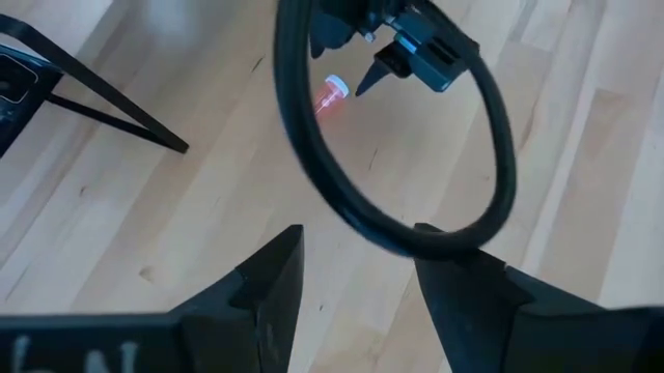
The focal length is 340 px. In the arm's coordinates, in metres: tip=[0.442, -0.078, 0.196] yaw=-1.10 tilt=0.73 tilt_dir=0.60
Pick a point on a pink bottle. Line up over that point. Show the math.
Pink bottle: pixel (335, 91)
Where the gripper would land: (367, 285)
Offset right in the picture ≈ -0.026 m
Offset up in the picture ≈ 0.191 m
Picture right, in the arm's axes = (cos(yaw), sin(yaw)) = (cos(-1.10), sin(-1.10)) = (0.454, -0.891)
Picture up, in the arm's axes = (-sin(yaw), cos(yaw)) = (0.891, 0.454)
Move = offset right × picture right + offset up × picture up = -0.026 × (0.454, -0.891) + 0.191 × (0.891, 0.454) = (0.158, 0.110) m
New position = tip + move = (0.442, -0.078) + (0.158, 0.110) = (0.600, 0.032) m
Distance to move = √(0.158² + 0.110²) = 0.193 m
Lined up already (within 0.02 m)? 0.193 ≥ 0.02, so no
